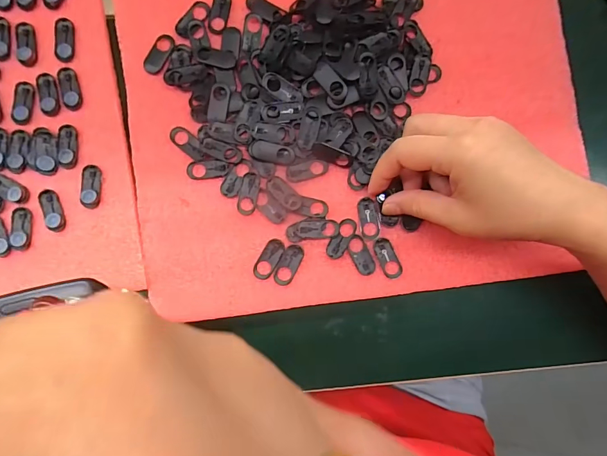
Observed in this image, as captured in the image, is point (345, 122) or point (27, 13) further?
point (27, 13)

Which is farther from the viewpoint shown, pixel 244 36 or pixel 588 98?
pixel 588 98

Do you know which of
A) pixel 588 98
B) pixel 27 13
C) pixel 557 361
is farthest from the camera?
pixel 588 98

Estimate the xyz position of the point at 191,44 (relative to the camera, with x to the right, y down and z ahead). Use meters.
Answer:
(-0.083, -0.138, 0.302)

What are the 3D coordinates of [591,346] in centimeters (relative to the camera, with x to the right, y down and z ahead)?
(21.4, 8.8, 26.2)

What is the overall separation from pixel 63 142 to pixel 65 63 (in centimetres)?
6.0

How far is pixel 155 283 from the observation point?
0.944 ft

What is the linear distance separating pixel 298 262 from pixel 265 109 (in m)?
0.116

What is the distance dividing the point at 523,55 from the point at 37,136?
0.371 m

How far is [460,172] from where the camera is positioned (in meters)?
0.218

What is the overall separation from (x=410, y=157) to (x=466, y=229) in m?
0.057

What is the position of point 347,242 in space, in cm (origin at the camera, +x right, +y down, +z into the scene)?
(3.3, 1.1, 27.8)

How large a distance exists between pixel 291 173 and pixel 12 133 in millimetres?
206

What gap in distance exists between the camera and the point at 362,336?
0.927 ft

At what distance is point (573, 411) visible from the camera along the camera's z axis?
35.3cm

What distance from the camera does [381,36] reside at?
11.34 inches

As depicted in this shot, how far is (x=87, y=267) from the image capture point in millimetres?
290

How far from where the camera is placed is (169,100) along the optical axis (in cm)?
29.9

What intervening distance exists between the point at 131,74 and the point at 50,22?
69mm

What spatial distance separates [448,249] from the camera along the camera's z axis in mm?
279

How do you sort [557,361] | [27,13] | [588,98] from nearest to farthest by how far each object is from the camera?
[557,361]
[27,13]
[588,98]

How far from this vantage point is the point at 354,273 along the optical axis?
0.279 m

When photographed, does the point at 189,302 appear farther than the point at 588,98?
No
